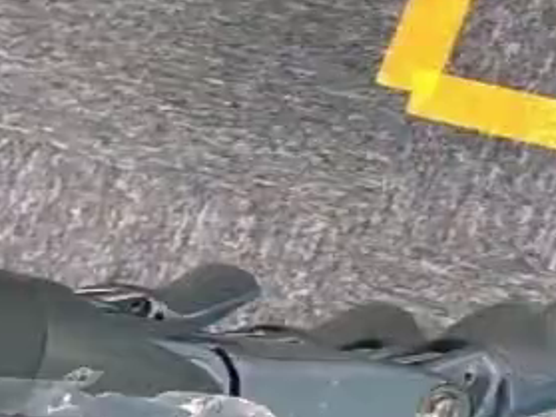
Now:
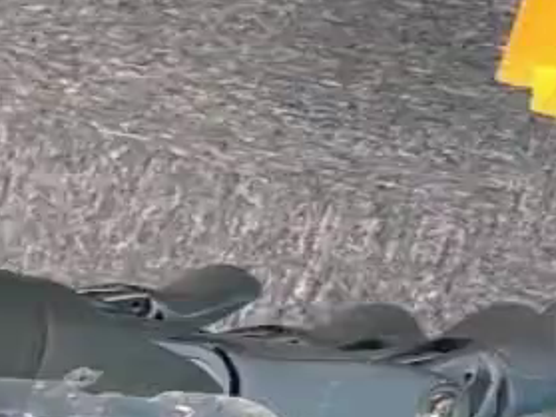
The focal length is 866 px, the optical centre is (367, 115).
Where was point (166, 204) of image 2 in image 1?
[44, 197]
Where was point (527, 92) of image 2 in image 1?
[405, 95]
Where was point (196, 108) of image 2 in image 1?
[80, 102]
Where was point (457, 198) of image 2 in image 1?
[332, 197]
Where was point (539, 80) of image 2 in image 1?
[418, 84]
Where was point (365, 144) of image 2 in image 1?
[246, 142]
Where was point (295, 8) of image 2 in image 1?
[185, 7]
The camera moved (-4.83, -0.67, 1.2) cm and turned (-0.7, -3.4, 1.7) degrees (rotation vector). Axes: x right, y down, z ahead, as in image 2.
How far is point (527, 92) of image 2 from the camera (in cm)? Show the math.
Same point in image 1: (405, 95)
Lens distortion: small
With the camera's turn undone = (405, 95) rotated by (0.7, 3.4, -1.7) degrees = (456, 82)
Shift in x = 456 − 527 = -71 px
Pixels from centre = 456 − 367 = 89 px
Depth = (focal length × move right − pixels from centre × move ahead) ÷ shift = (866 × (-4.83) − 89 × 1.2) ÷ (-71) = (-4182.78 − 106.8) ÷ (-71) = -4289.58 ÷ (-71) = 60.4 cm
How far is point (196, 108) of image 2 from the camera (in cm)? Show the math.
Same point in image 1: (80, 102)
Lens distortion: small
With the camera's turn undone = (80, 102) rotated by (0.7, 3.4, -1.7) degrees = (136, 99)
Shift in x = 136 − 196 = -60 px
Pixels from centre = 136 − 367 = -231 px
Depth = (focal length × move right − pixels from centre × move ahead) ÷ shift = (866 × (-4.83) − (-231) × 1.2) ÷ (-60) = (-4182.78 − (-277.2)) ÷ (-60) = -3905.58 ÷ (-60) = 65.1 cm
